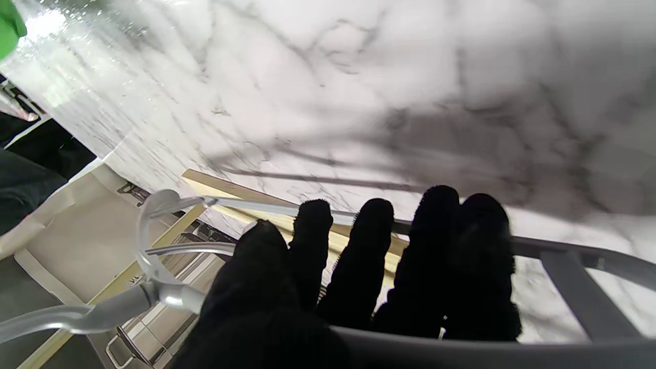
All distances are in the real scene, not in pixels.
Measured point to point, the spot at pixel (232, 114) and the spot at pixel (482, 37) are 0.175 meters apart.
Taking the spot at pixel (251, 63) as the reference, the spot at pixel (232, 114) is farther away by 0.056 meters.
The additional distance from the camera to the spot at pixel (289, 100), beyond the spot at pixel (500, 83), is 0.069 meters.
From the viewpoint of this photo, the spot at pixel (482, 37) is 0.090 meters away.
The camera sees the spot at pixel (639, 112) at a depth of 0.082 meters.
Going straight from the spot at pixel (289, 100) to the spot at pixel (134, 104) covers 0.252 meters.
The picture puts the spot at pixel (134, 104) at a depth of 0.318 meters.
